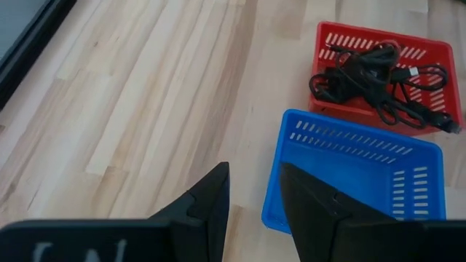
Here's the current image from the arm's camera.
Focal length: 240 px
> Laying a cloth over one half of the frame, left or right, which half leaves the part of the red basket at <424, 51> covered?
Right.
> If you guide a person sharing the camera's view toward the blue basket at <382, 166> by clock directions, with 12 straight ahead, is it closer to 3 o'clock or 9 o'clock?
3 o'clock.
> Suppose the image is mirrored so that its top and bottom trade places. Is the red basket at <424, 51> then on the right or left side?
Right.
